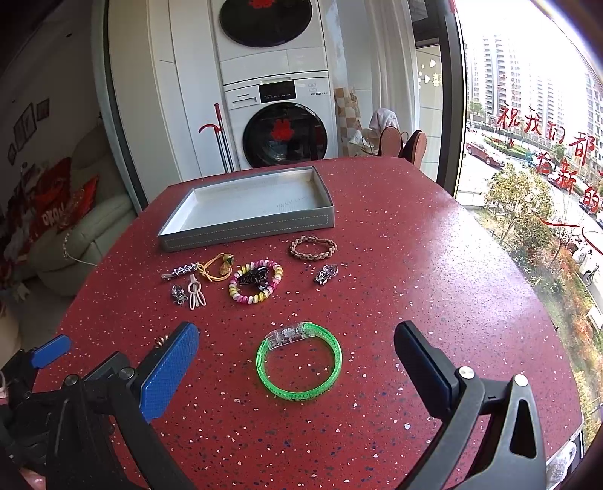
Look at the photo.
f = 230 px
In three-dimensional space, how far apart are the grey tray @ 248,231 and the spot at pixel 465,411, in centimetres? 33.6 centimeters
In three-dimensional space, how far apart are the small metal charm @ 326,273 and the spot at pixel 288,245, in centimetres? 8.3 centimeters
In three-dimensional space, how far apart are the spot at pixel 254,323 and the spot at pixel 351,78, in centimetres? 153.1 centimeters
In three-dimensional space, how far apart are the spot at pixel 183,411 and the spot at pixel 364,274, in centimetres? 24.7 centimeters
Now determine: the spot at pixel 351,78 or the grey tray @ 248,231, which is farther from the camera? the spot at pixel 351,78
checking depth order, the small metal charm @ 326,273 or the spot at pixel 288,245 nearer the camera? the small metal charm @ 326,273
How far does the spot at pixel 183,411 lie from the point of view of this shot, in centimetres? 15.9 centimeters
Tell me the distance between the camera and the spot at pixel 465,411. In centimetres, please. 4.4 centimeters
